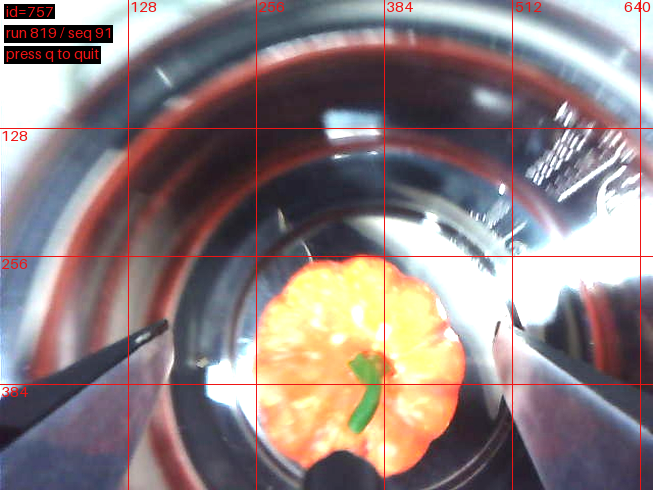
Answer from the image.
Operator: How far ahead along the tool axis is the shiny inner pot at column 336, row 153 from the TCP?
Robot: The shiny inner pot at column 336, row 153: 3.8 inches.
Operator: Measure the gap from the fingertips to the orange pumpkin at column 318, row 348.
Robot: Around 0.5 inches to the orange pumpkin at column 318, row 348.
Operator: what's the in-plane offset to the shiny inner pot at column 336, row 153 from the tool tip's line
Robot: Move 0.1 inches to the right and 1.4 inches up.
